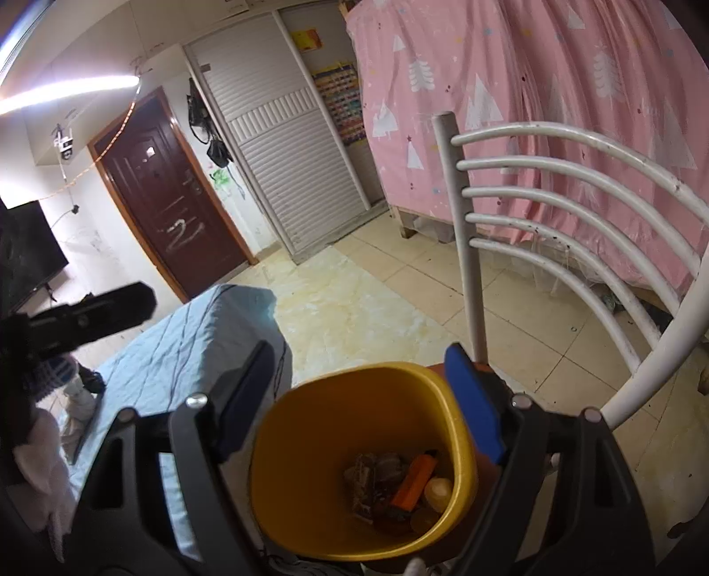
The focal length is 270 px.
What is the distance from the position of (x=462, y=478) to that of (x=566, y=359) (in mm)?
888

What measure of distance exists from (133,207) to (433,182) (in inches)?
102.05

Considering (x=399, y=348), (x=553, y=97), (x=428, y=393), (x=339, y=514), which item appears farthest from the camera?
(x=399, y=348)

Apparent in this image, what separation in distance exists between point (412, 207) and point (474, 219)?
121.6 cm

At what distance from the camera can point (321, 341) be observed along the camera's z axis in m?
1.355

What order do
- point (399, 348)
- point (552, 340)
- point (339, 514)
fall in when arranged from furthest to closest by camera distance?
point (399, 348), point (552, 340), point (339, 514)

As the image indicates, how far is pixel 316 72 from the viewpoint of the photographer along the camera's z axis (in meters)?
1.666

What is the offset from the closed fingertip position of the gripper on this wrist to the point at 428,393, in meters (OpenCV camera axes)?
(0.072, 0.083, 0.133)

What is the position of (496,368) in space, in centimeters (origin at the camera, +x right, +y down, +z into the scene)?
(49.8, 32.3, 86.7)

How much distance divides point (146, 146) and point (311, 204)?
69.57 inches

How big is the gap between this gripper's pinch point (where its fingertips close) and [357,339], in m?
1.171

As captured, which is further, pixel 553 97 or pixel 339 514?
pixel 553 97

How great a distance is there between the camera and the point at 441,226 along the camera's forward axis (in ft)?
5.164

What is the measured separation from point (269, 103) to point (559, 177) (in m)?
1.847

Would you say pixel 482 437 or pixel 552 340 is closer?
pixel 482 437

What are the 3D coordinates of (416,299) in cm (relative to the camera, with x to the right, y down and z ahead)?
(28.5, 9.8, 133.0)

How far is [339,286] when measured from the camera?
1683 mm

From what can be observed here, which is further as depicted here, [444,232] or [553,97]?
[444,232]

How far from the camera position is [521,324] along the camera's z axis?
3.130 ft

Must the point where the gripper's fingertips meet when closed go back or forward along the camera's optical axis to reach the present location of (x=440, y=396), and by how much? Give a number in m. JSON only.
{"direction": "forward", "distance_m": 0.107}

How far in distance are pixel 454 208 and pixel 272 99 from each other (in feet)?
6.183

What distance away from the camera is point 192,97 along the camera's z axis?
4.371 ft

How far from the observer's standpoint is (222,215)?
2.285 m

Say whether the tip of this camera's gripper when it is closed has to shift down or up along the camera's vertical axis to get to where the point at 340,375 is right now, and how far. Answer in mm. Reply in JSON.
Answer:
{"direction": "down", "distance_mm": 75}

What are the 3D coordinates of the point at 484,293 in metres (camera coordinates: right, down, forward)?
(0.580, 0.065, 1.169)

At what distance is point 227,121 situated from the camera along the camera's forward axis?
4.978ft

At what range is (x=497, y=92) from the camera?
723 mm
